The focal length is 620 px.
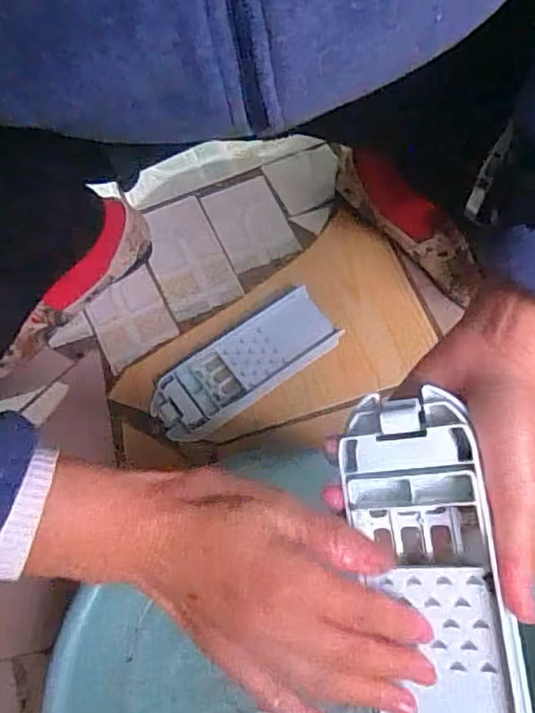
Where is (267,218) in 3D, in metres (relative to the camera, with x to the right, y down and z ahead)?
(-0.001, -0.150, 0.673)

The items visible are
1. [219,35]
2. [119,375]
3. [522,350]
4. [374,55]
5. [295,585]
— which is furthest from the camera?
[119,375]

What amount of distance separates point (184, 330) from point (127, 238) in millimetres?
105

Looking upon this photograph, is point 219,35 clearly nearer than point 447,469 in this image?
Yes

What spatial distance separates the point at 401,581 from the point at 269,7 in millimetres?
250

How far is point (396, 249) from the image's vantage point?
64.5 cm

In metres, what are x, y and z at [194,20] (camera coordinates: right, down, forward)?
(-0.025, -0.113, 0.208)

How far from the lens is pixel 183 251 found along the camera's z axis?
2.162 feet

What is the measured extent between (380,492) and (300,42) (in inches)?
7.93

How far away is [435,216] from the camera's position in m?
0.580

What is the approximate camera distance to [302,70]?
0.225 m

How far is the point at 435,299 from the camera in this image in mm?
635

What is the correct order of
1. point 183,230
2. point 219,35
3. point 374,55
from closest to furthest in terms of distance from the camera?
point 219,35, point 374,55, point 183,230

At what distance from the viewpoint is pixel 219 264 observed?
65.5cm

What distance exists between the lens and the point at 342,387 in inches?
23.85

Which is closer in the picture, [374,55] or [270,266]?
[374,55]

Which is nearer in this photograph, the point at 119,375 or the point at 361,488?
the point at 361,488

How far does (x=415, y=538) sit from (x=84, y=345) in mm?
410

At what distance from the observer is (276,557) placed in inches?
10.18

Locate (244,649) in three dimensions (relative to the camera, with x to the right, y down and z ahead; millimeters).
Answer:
(-10, 127, 268)

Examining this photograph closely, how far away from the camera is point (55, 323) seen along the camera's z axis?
58.7 centimetres

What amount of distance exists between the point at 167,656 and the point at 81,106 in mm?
416
